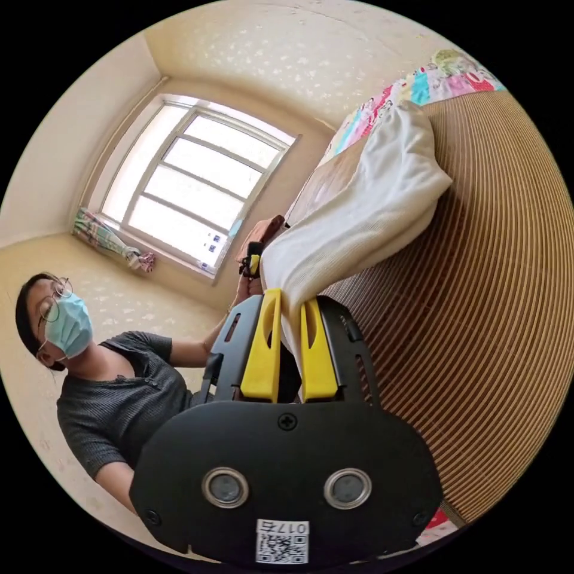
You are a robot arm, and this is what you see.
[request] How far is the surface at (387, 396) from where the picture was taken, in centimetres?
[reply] 14.5 cm.
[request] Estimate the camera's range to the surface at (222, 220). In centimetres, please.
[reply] 159.3 cm.
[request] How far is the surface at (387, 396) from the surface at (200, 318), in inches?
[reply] 64.4 in.
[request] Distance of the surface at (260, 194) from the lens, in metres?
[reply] 1.454 m.
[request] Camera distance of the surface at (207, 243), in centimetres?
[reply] 161.4 cm.
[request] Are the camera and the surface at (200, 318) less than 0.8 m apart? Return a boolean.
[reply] False
